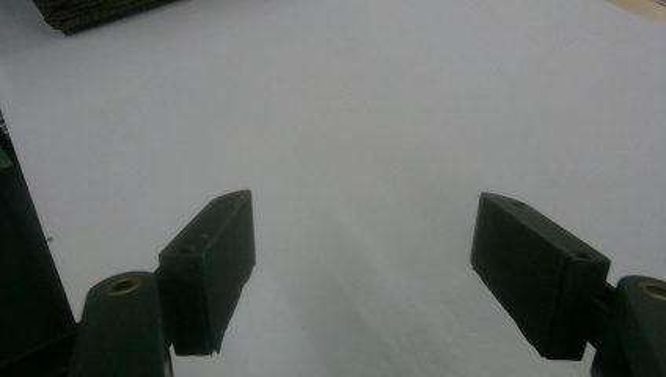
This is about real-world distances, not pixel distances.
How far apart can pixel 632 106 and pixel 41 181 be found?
401 millimetres

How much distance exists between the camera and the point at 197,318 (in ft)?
0.228

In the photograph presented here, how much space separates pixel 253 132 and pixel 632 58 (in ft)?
1.020

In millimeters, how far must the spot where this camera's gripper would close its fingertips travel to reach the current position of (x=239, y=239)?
40

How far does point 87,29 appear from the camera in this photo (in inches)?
11.39

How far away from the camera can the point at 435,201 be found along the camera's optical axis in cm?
20.0

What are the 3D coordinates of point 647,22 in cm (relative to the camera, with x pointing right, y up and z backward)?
(28.6, 15.1, -30.7)

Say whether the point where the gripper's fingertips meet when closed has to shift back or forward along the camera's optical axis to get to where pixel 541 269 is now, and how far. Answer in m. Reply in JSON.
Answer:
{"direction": "back", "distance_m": 0.039}

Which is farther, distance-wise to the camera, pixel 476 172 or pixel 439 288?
pixel 476 172

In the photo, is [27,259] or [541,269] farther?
[27,259]

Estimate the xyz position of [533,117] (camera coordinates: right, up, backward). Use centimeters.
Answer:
(14.3, 5.1, -24.0)

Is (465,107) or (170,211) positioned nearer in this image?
(170,211)

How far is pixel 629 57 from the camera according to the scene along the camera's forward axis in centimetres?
28.0

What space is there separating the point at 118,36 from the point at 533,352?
1.189ft

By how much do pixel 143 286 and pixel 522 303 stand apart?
0.083 metres

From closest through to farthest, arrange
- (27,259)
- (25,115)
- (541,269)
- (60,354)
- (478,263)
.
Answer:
(541,269), (478,263), (60,354), (27,259), (25,115)

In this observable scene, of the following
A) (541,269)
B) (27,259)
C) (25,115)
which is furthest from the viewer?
(25,115)

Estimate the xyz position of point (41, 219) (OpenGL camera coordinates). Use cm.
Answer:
(-16.2, -1.7, -18.9)

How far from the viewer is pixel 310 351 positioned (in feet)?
0.507

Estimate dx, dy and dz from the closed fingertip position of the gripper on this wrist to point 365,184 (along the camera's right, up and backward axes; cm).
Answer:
(1.1, 1.1, -9.3)

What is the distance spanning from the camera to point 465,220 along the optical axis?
0.635 feet

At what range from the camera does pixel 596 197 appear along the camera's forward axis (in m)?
0.204

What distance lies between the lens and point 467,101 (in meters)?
0.248

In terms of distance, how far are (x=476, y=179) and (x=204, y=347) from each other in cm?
18.5

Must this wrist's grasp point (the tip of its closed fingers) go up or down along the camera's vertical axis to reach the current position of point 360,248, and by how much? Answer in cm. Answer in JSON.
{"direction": "down", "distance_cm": 2.4}

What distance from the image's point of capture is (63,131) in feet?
0.738

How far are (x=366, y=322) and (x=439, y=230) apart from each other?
0.215 feet
